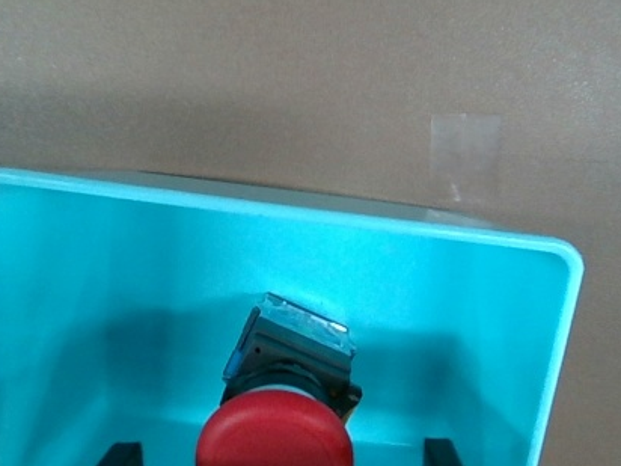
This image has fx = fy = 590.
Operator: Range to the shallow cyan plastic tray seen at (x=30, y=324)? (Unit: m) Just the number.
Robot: 0.17
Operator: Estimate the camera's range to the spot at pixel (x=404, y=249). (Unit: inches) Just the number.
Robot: 8
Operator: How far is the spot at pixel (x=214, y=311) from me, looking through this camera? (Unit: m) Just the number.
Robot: 0.22
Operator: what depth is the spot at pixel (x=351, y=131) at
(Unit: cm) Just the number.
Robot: 20
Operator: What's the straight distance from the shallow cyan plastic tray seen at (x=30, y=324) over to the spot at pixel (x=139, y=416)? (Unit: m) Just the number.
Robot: 0.08
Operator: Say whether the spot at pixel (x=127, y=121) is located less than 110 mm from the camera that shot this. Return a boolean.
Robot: false
